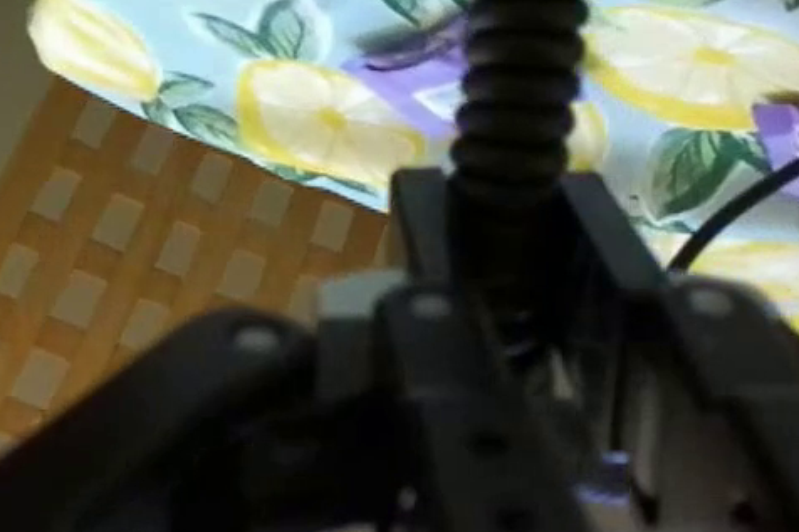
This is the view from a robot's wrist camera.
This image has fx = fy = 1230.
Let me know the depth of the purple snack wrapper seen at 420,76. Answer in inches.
about 15.8 inches
